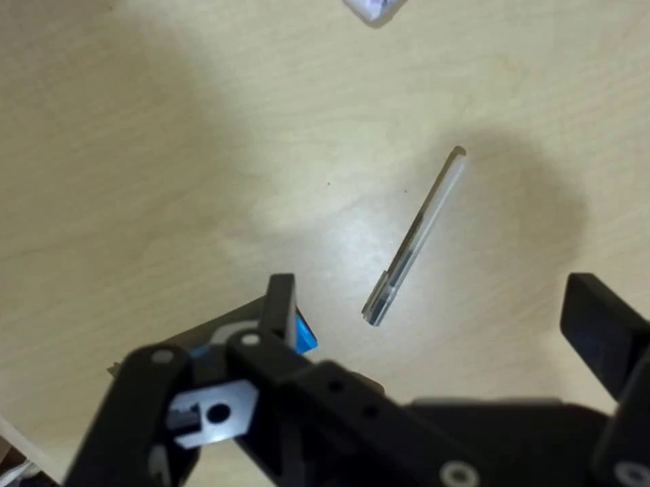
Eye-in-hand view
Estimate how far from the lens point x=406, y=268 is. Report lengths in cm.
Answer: about 34.8 centimeters
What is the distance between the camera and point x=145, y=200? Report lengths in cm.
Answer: about 31.3 centimeters
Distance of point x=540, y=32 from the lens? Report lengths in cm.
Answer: about 28.6 centimeters
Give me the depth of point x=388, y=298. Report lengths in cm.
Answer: about 35.9 centimeters
